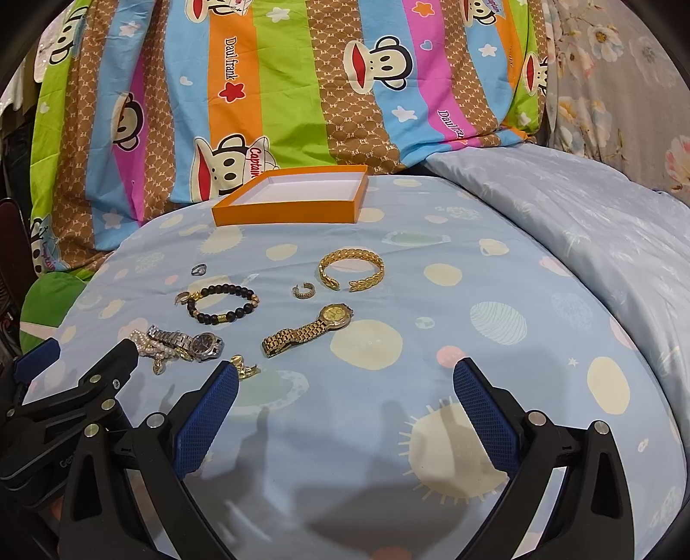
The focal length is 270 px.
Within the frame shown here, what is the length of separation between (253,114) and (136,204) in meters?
0.384

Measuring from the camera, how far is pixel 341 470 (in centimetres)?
11.5

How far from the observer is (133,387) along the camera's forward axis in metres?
0.152

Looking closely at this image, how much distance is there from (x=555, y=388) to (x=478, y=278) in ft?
0.405

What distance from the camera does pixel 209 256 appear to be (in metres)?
0.293

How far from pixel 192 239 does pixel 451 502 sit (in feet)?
1.344

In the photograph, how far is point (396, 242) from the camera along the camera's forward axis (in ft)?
0.920

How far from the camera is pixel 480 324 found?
182 millimetres

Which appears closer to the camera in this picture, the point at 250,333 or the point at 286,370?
the point at 286,370

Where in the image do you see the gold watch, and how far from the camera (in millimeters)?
(308, 329), 192 millimeters

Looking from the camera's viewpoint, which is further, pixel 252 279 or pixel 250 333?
pixel 252 279

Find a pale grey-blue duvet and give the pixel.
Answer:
(582, 224)

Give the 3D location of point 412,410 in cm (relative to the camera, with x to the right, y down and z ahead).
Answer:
(3.7, 6.9, 13.9)

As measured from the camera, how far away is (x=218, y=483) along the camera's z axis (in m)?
0.106

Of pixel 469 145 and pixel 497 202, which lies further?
pixel 469 145

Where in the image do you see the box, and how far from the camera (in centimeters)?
[288,207], 31.8 centimeters

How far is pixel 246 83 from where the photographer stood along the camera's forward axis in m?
0.485

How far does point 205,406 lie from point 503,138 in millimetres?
896

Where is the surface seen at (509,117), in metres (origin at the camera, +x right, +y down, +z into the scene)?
(0.578, -0.611, 0.668)

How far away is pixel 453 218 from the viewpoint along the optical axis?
1.068ft
